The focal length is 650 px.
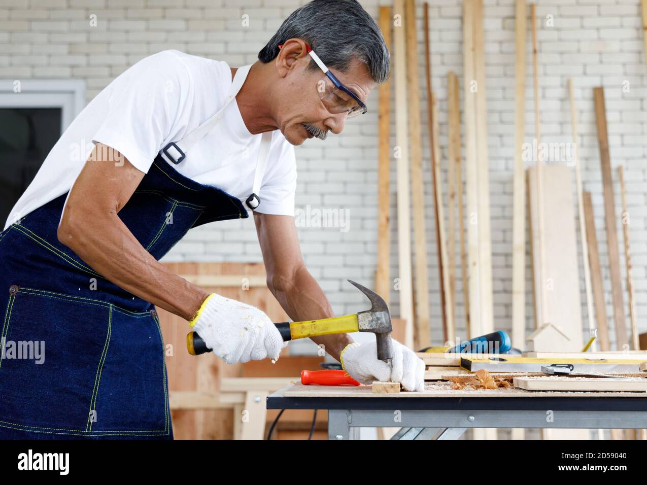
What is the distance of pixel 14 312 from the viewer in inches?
61.0

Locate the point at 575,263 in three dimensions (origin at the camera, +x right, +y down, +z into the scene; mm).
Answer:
(1828, 149, 4679)

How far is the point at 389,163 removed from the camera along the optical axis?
199 inches

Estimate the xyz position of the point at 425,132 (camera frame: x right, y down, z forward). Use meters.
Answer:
(0.81, -0.87, 5.10)

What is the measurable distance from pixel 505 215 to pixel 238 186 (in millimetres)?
3595

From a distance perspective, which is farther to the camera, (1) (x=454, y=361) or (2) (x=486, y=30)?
(2) (x=486, y=30)

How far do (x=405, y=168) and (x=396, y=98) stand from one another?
0.55m

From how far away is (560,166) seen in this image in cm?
490

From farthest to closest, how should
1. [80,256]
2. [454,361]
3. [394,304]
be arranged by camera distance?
[394,304] → [454,361] → [80,256]

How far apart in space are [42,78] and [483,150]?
352 cm

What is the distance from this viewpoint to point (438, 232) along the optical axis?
485cm

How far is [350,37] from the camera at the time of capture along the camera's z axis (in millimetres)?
1669

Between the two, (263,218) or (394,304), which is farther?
(394,304)

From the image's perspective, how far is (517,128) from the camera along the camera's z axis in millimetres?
4956

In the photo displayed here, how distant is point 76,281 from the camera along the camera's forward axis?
1585mm

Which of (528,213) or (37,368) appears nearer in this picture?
(37,368)

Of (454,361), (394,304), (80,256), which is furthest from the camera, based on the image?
(394,304)

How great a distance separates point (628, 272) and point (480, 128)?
1.52m

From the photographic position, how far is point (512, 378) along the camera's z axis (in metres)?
1.72

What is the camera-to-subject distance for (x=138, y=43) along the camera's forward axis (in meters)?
5.19

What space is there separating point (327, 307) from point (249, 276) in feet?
9.01

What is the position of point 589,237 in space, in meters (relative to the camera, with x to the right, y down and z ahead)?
(2.01, -0.04, 4.86)

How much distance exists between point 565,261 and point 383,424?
3.66m
